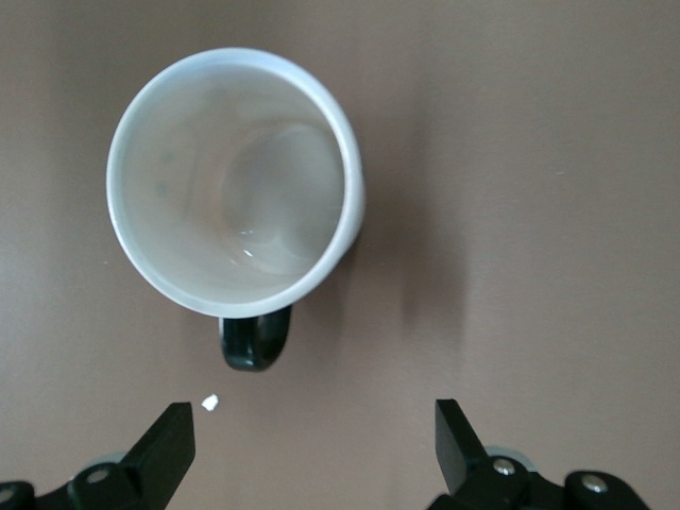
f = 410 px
Q1. Which way, right or left, should a helper shove the white mug, as seen by the camera, so the gap between it and the gripper shrinks?
(A) right (B) left
A1. A

Q2. If the camera pans steadily, which direction, right or left, keeps the white mug in view the longest?
(A) right (B) left
A2. B

